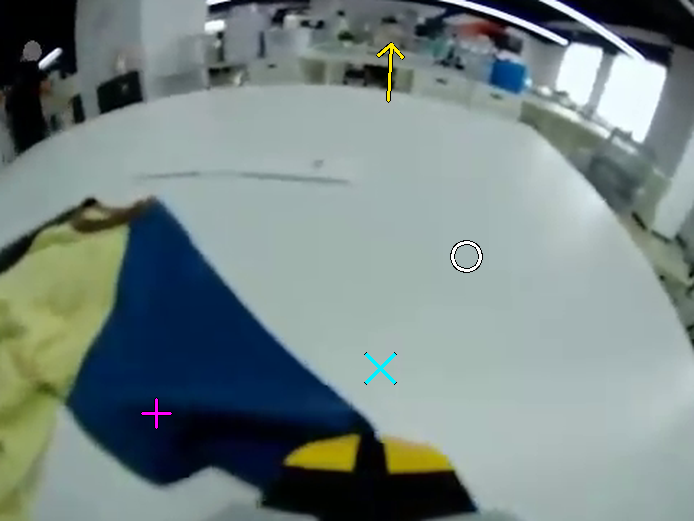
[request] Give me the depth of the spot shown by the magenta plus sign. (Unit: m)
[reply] Roughly 0.122 m.
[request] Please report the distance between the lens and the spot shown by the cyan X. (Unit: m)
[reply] Roughly 0.163 m.
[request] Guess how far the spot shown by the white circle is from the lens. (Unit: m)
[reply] Roughly 0.242 m.
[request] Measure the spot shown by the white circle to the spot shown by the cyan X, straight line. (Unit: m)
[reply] Roughly 0.132 m.
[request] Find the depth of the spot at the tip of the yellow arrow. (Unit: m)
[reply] Roughly 4.316 m.
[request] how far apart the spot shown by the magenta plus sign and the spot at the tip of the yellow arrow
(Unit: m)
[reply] Roughly 5.805 m.
